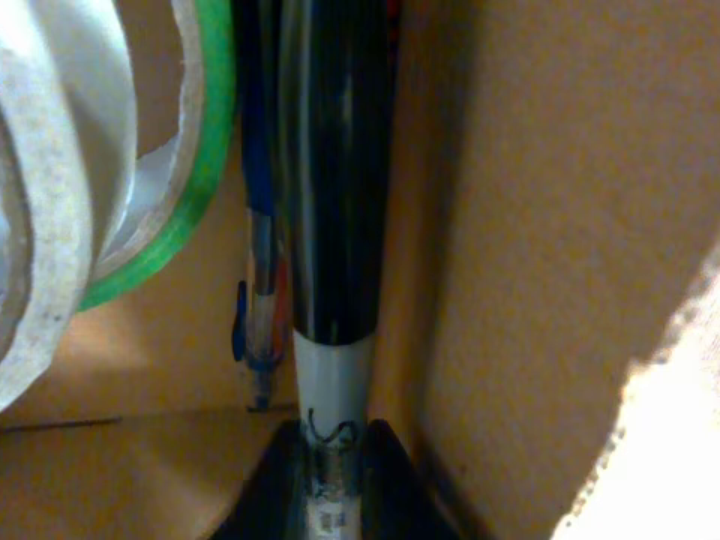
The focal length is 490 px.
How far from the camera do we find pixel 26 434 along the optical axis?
174mm

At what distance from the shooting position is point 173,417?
0.580ft

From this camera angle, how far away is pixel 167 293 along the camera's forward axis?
0.474 feet

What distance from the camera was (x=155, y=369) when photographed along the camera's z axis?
0.162 metres

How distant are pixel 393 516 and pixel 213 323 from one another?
0.354 ft

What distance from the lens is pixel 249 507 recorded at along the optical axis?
61 millimetres

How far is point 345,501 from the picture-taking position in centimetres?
8.9

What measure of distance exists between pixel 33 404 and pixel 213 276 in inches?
3.44

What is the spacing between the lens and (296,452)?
0.255 ft

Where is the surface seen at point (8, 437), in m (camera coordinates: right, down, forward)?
(-0.130, 0.062, 0.173)

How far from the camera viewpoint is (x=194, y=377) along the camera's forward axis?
0.167 meters

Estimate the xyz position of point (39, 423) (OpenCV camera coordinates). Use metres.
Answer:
(-0.117, 0.056, 0.172)

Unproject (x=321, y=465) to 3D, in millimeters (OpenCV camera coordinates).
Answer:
(-7, 35, 85)

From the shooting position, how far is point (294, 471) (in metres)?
0.072

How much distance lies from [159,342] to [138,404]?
0.032 m
